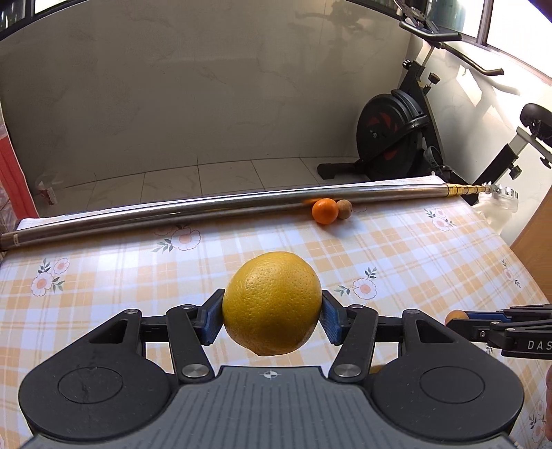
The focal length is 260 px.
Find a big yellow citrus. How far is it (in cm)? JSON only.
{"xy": [272, 303], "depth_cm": 10.7}
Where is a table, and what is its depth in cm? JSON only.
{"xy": [414, 262], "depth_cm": 32.6}
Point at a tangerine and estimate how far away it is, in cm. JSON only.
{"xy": [325, 211], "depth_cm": 34.8}
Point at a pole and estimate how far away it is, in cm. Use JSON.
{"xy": [207, 209], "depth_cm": 33.3}
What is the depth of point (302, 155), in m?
1.49
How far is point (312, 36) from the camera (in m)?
0.99
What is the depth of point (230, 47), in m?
0.94
